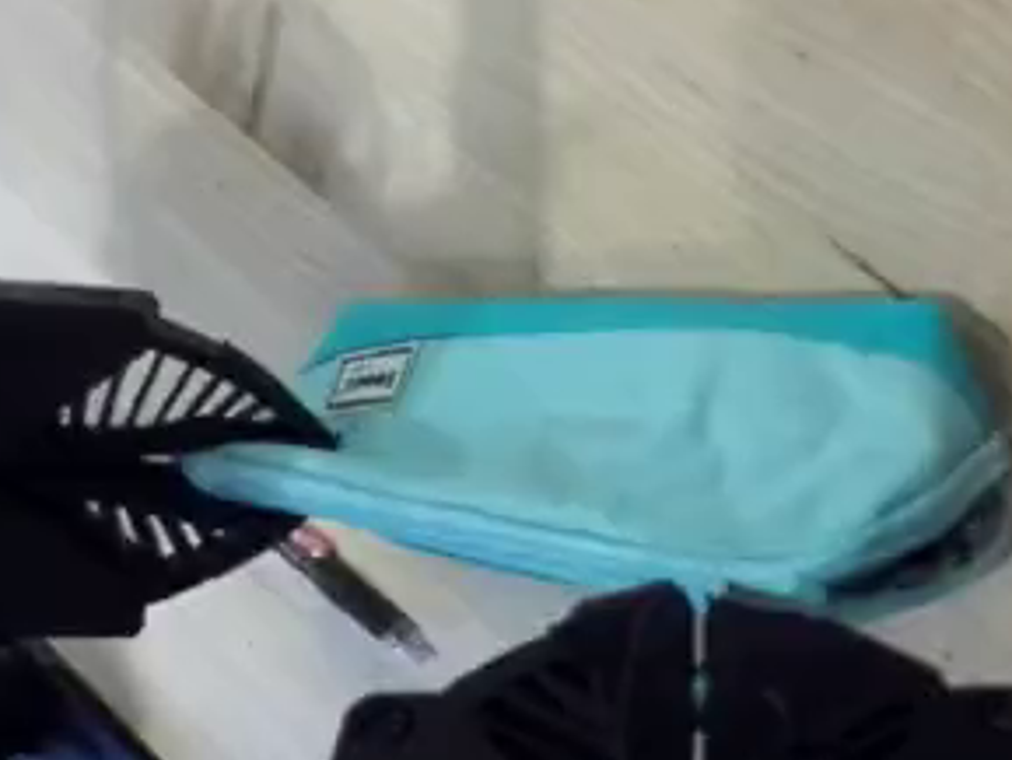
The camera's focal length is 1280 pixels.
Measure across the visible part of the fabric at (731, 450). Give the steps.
Actual size ≈ 20.0 cm
Endpoints: (222, 450), (1006, 450)
Apparent size = 1006 - 222 = 784 px
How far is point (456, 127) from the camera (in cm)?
37.9
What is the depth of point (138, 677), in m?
0.56
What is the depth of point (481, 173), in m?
0.38
